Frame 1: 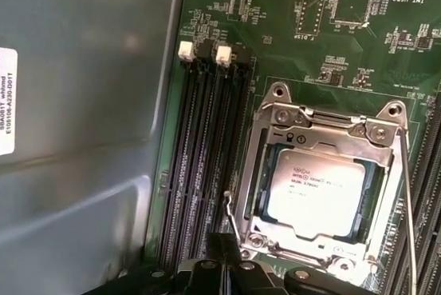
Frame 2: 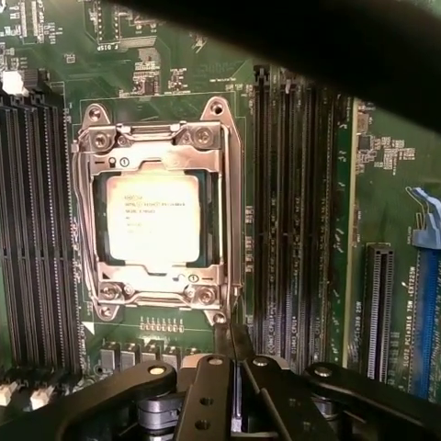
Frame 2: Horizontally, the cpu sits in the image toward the left.
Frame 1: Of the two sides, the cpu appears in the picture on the right.
